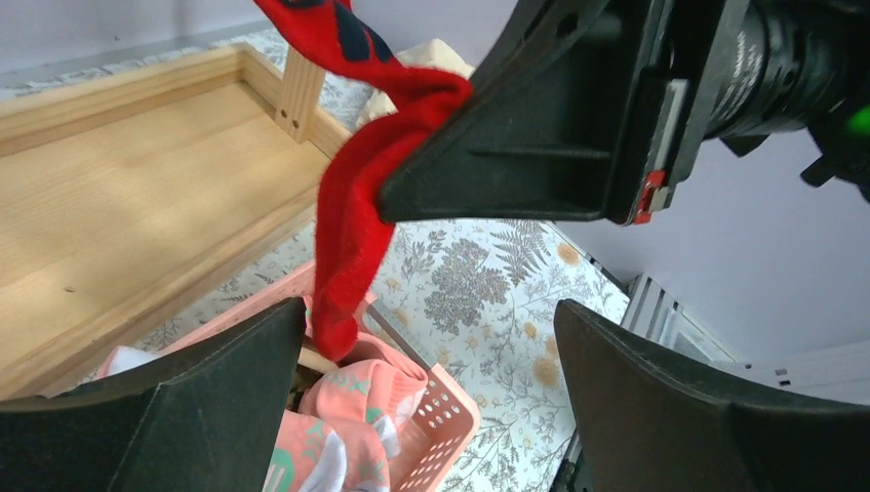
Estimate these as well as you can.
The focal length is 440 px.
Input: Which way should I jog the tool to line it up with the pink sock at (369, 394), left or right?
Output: Pretty sure it's left.
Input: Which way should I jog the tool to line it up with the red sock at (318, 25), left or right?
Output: Pretty sure it's left.
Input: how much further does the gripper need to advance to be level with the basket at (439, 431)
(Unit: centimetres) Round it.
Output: 6 centimetres from the fingertips.
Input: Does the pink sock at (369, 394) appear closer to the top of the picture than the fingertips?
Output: No.
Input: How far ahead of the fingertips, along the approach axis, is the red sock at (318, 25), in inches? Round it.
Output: Roughly 3 inches.
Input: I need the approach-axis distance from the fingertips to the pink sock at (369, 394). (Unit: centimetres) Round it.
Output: 6 centimetres.
